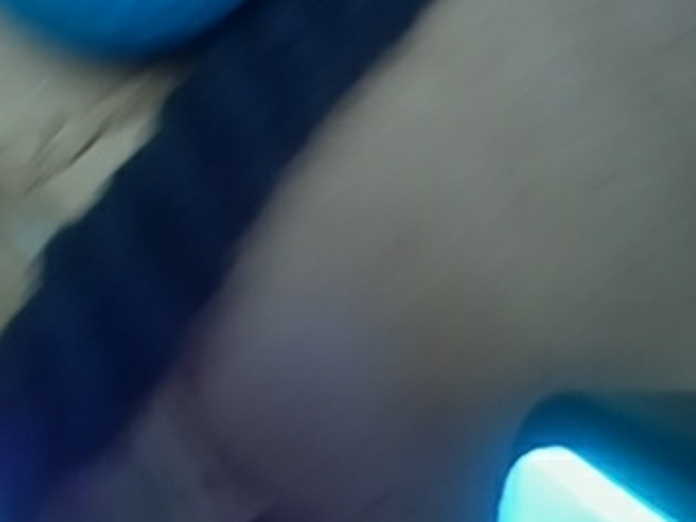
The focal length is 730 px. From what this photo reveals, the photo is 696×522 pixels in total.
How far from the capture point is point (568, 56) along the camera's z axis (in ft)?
0.354

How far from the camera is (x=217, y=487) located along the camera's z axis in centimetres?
10.1

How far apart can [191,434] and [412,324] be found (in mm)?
34

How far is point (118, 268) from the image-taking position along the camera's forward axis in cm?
8.9

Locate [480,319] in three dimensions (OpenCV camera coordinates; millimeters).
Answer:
(18, 8, 107)

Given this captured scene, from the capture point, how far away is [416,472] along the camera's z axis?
0.348 feet

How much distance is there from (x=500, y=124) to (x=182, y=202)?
1.84 inches

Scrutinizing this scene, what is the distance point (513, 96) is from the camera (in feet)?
0.350

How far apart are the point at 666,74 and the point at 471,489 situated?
6.5 centimetres

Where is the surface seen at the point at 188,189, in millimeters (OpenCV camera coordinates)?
(-20, -9, 90)

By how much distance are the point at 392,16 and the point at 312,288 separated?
0.038 metres

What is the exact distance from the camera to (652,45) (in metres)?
0.110

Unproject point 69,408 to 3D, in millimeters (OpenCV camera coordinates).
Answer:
(-35, 19, 90)

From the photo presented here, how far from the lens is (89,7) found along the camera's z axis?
0.071 m

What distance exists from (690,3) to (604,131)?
0.024 metres

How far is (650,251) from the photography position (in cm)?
11.1

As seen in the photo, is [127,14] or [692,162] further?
[692,162]

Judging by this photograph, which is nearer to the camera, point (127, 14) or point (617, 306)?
point (127, 14)

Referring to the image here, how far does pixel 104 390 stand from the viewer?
0.091 m

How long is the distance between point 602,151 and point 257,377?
58 millimetres
